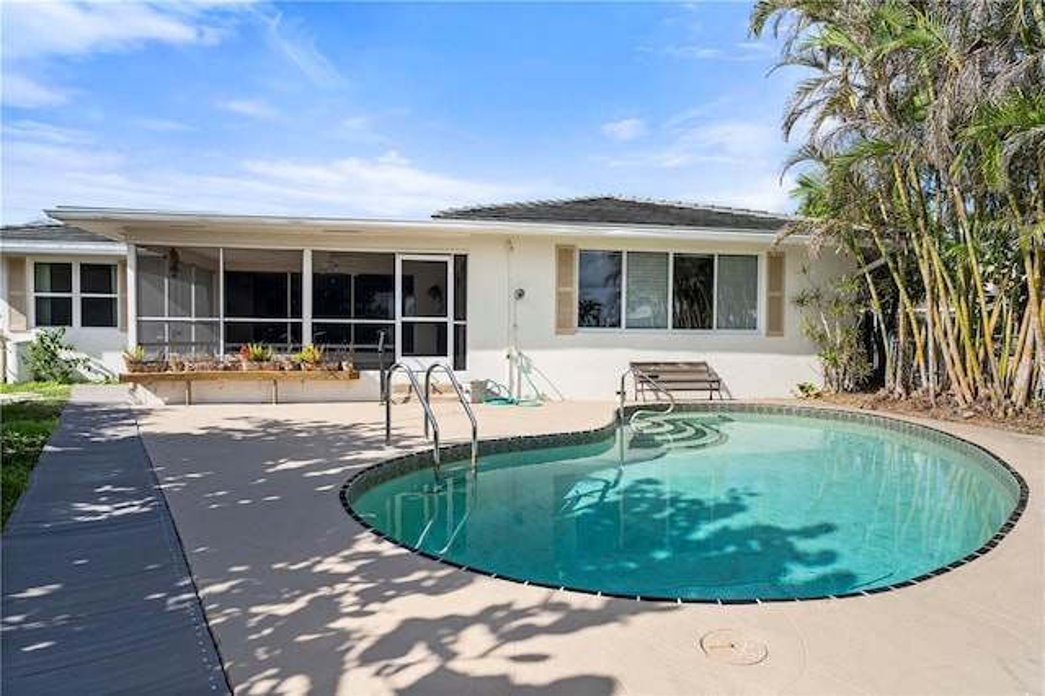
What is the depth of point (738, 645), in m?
2.72
